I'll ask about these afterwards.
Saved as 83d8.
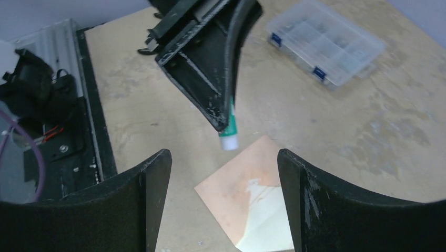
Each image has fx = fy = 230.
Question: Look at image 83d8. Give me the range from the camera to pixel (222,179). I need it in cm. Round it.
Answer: 39

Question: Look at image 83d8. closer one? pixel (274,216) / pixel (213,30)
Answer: pixel (213,30)

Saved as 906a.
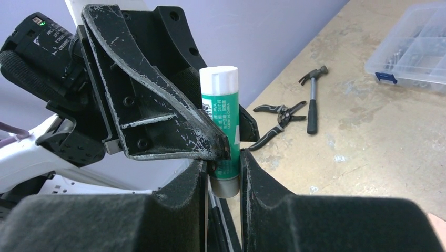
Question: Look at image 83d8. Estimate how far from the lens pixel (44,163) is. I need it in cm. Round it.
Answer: 42

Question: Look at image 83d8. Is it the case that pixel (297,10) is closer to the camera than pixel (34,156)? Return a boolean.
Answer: false

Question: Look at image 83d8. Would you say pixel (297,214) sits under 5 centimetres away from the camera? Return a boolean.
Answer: false

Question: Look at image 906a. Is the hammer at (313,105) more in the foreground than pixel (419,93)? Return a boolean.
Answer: false

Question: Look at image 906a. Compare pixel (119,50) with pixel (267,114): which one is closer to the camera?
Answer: pixel (119,50)

